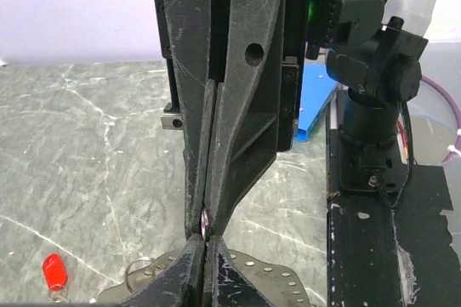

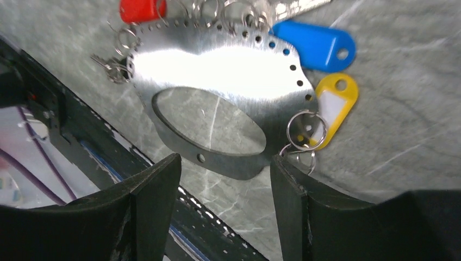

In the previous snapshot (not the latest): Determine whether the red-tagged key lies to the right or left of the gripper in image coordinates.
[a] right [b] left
b
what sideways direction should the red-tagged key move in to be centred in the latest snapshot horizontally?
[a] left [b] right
b
